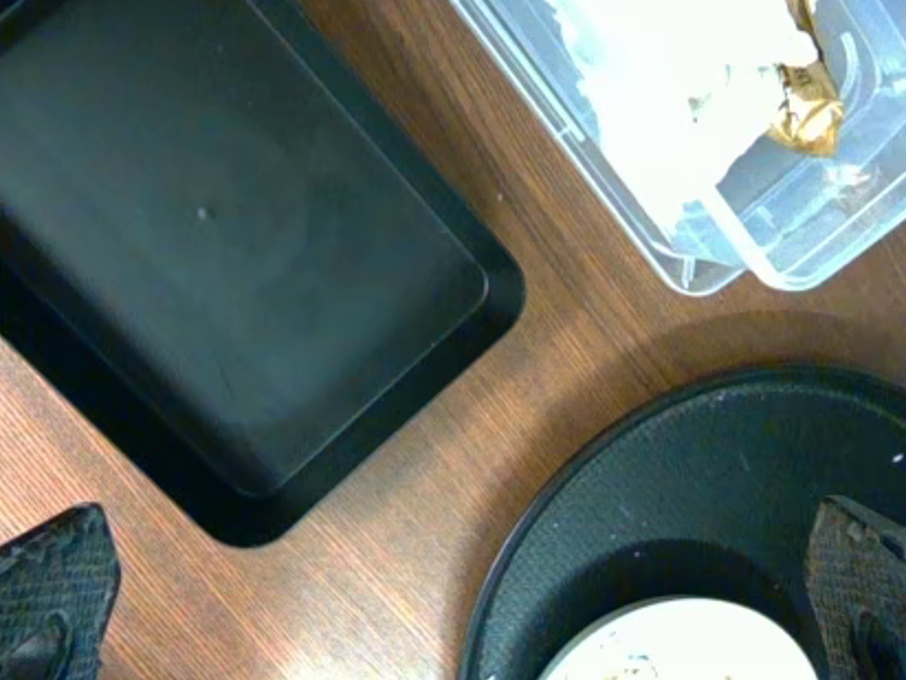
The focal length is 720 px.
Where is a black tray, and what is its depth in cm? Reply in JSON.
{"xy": [93, 117], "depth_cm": 33.4}
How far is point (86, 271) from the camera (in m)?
0.339
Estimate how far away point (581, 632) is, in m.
0.381
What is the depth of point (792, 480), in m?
0.409
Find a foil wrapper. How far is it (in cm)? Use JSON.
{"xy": [805, 128], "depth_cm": 36.7}
